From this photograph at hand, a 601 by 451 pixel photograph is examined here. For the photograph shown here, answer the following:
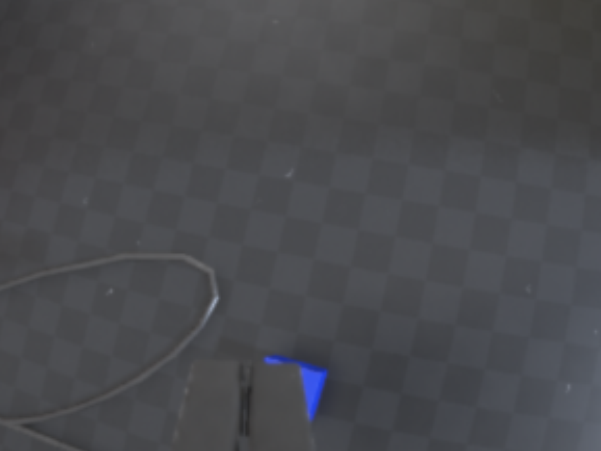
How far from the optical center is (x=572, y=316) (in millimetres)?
277

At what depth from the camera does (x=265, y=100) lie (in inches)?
12.61

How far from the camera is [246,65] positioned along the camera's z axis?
32.6cm

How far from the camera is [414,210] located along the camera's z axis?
0.978ft

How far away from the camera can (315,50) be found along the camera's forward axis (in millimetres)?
321

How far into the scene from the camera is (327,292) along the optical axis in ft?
0.978

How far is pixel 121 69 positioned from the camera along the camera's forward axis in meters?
0.338

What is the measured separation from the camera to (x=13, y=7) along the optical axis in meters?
0.362

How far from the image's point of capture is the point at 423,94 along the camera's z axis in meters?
0.307
